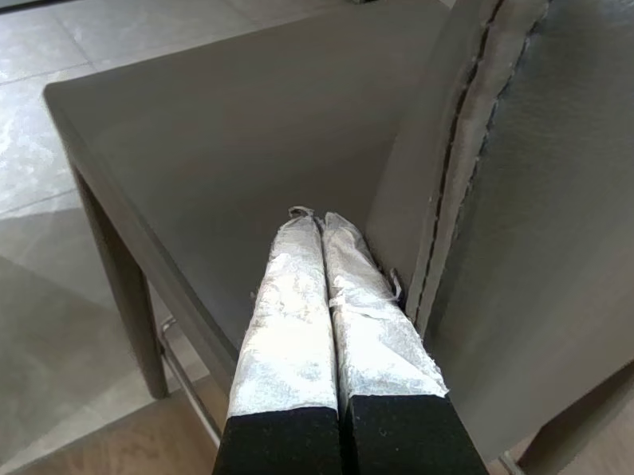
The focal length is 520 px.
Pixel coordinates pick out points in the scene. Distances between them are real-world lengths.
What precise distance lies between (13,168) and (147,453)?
85.9cm

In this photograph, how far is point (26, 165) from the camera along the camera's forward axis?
49.83 inches

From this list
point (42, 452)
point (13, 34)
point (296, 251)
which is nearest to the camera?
point (296, 251)

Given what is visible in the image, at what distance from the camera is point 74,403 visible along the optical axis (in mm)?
824

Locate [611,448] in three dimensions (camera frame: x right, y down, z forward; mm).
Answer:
(474, 342, 859)

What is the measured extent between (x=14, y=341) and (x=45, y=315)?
0.073 metres

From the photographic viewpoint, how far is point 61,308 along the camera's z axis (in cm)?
96.1

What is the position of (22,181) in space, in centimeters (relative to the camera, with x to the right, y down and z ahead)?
(-72.2, -13.9, 121.9)

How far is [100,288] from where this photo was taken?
3.297 feet

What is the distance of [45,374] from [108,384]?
11.4 centimetres

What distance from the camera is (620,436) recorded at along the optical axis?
0.875 meters

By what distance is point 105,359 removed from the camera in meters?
0.891

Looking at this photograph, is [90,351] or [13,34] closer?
[90,351]

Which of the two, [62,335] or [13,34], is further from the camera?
[13,34]

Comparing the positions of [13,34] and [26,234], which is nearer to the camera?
[26,234]

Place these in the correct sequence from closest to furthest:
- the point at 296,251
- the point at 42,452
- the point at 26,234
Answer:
1. the point at 296,251
2. the point at 42,452
3. the point at 26,234

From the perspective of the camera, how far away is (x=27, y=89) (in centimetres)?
152.1

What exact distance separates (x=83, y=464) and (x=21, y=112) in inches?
43.23

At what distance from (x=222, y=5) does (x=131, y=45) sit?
0.466 metres

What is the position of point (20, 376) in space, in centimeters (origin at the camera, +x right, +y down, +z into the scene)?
(-51.5, 24.1, 84.8)

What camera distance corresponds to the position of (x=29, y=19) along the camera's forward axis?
1.861 meters

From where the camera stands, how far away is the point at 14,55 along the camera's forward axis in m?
1.667

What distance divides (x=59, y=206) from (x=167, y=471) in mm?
701
